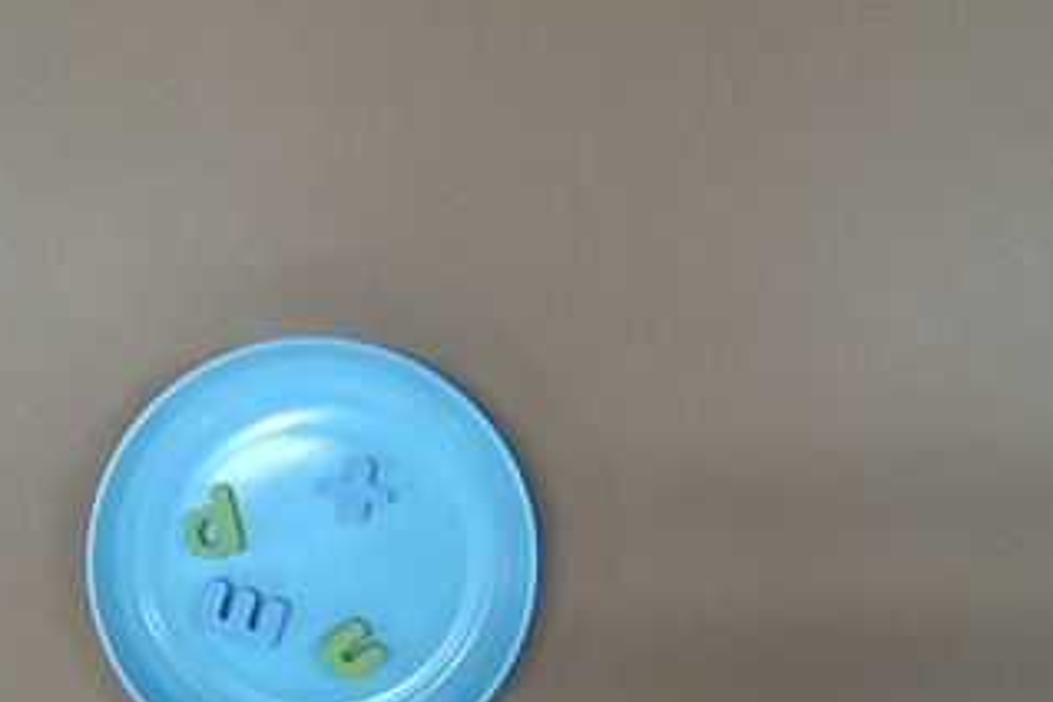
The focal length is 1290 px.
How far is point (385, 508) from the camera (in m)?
0.590
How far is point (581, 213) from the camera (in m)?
0.596
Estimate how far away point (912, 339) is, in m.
0.603
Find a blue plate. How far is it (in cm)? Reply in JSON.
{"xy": [312, 531], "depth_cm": 58.9}
